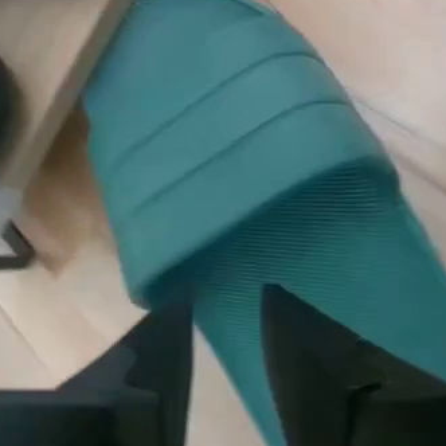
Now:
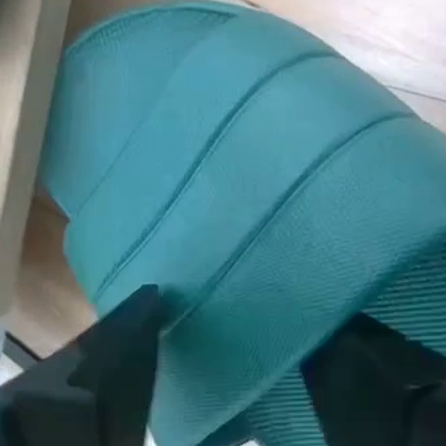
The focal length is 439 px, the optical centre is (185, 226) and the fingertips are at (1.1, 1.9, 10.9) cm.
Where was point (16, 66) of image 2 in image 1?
out of view
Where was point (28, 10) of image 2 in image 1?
out of view
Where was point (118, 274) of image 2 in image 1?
[122, 162]
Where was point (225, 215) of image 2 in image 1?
[202, 139]
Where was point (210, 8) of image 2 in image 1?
[247, 4]
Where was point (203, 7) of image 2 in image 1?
[242, 1]
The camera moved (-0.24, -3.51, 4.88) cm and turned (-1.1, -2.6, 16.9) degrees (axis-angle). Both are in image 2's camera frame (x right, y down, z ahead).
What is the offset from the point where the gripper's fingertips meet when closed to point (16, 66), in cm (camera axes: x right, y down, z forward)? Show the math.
Match in image 1: out of view, so can't triangulate
Depth by eye: about 14.0 cm
Right of the camera = (x - centre x) * depth / focal length = (16 - 185) * 14.0 / 439 = -5.4 cm
Down from the camera = (y - centre y) * depth / focal length = (66 - 226) * 14.0 / 439 = -5.1 cm
Offset = (right, down, depth) - fingertips = (-5.4, -5.1, 14.0) - (1.1, 1.9, 10.9) = (-6.5, -7.0, 3.1) cm
Is that point where the fingertips would close? no
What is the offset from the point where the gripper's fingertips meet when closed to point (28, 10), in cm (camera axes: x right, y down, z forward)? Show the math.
Match in image 1: out of view, so can't triangulate
Depth by eye: about 13.4 cm
Right of the camera = (x - centre x) * depth / focal length = (28 - 185) * 13.4 / 439 = -4.8 cm
Down from the camera = (y - centre y) * depth / focal length = (10 - 226) * 13.4 / 439 = -6.6 cm
Offset = (right, down, depth) - fingertips = (-4.8, -6.6, 13.4) - (1.1, 1.9, 10.9) = (-5.9, -8.5, 2.5) cm
Is that point where the fingertips would close? no
